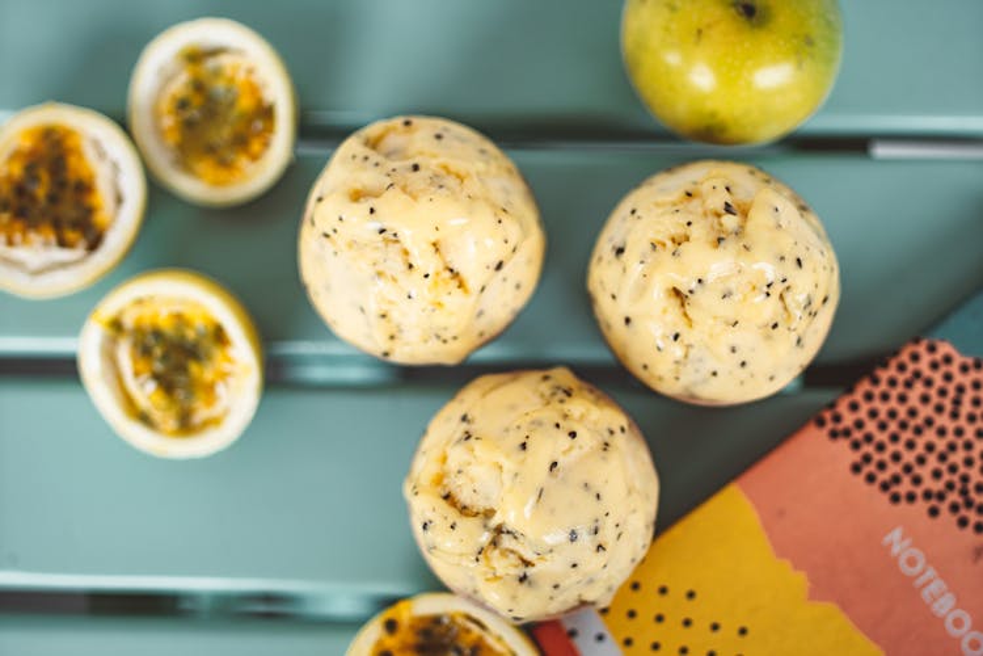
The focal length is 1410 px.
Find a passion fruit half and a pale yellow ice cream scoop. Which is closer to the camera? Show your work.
Passion fruit half: pixel (172, 364), depth ≈ 40.8 cm
Pale yellow ice cream scoop: pixel (532, 495), depth ≈ 34.7 cm
Comparison: 34.7 < 40.8
Answer: pale yellow ice cream scoop
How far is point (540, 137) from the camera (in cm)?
43.3
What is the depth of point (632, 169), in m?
0.42
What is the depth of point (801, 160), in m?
0.42
